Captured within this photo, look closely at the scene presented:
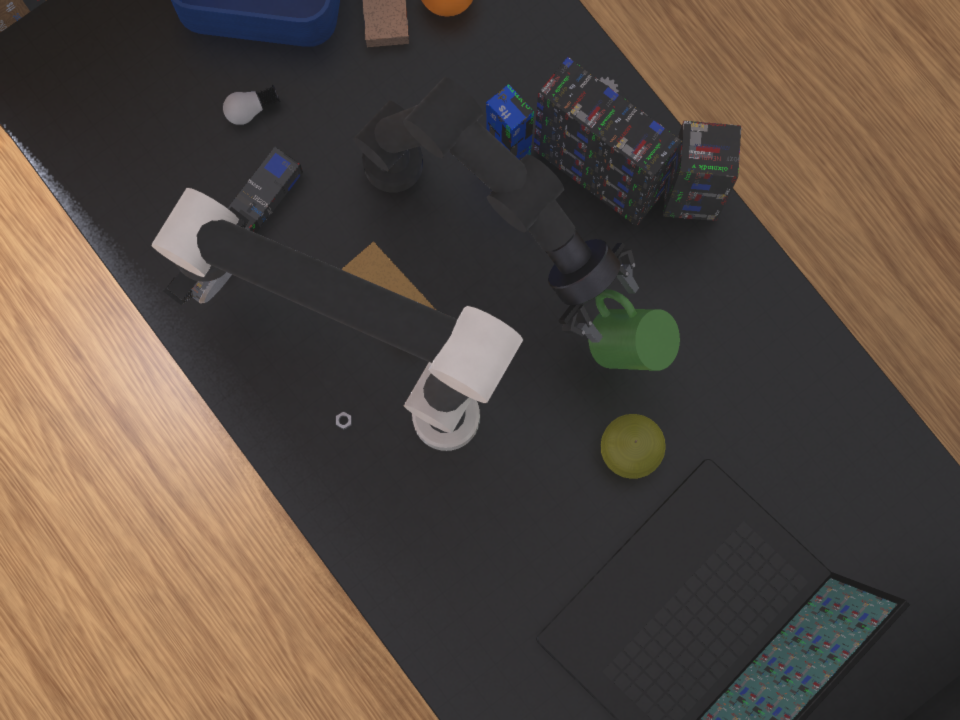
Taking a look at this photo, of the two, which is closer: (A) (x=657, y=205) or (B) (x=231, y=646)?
(A) (x=657, y=205)

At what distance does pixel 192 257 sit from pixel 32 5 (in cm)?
70.3

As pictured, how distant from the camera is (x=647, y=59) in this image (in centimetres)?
327.6

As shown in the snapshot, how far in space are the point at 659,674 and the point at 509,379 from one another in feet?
1.39

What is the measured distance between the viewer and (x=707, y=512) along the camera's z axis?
2.16 meters

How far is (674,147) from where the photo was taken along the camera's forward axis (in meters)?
2.04

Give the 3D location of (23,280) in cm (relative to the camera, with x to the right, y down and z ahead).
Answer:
(-86.2, -15.0, 319.8)

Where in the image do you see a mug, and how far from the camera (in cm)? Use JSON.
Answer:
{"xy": [634, 336], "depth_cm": 199.5}

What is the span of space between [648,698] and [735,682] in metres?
0.11

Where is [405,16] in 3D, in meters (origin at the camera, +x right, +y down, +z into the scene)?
(-0.100, -0.462, 2.278)

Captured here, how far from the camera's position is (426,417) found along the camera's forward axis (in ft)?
6.57

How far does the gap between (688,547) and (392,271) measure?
20.36 inches

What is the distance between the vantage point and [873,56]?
3276 millimetres

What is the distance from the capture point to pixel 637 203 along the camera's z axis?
7.087 ft

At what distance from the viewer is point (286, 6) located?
230.7cm

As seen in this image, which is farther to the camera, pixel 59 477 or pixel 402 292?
pixel 59 477

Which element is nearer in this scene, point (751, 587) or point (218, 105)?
point (751, 587)

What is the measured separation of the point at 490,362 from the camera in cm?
163.3
